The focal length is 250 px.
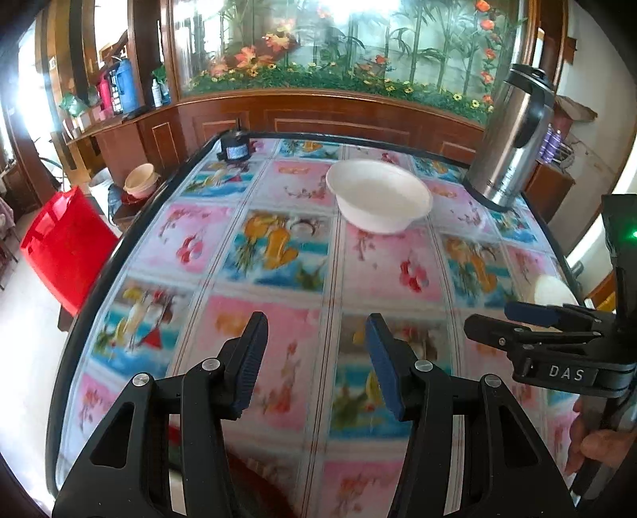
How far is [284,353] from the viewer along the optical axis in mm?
222

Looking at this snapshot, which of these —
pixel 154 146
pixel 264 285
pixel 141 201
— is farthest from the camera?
pixel 154 146

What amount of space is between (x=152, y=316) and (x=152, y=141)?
126.7 cm

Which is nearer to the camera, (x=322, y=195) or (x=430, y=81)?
(x=322, y=195)

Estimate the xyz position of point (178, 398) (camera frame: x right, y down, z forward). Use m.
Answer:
(-0.045, 0.046, 0.062)

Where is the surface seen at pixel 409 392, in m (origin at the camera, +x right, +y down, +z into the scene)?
(0.031, 0.043, 0.068)

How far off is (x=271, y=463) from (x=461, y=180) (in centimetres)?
58.2

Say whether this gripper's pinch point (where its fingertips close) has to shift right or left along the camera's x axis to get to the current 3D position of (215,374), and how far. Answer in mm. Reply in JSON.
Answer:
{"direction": "left", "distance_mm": 33}

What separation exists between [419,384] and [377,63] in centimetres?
126.4

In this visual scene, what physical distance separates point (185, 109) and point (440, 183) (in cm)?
125.9

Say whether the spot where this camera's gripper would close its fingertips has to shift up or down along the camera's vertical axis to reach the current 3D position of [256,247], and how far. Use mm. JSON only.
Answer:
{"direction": "up", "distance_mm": 51}

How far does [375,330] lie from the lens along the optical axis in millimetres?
102

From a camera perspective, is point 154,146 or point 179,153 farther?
point 179,153

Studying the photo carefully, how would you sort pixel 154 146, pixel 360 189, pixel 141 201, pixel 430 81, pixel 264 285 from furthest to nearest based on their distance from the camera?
pixel 154 146, pixel 430 81, pixel 141 201, pixel 360 189, pixel 264 285

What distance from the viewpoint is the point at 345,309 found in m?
0.254

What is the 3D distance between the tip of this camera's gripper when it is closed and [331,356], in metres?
0.108

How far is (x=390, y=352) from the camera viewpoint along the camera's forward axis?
85 mm

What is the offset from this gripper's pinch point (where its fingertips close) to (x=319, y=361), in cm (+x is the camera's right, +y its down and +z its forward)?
(0.4, 6.0, 8.7)

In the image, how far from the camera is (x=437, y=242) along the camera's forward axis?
1.062ft

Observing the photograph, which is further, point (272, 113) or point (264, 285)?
point (272, 113)

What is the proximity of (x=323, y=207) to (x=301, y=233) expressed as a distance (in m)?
0.063

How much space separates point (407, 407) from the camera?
6.2 cm

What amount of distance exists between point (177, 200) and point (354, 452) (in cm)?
43.0

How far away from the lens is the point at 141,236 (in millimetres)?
308

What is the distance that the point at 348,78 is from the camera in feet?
2.993

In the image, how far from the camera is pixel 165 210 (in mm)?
346

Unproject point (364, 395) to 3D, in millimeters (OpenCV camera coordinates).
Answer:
(45, 124, 197)
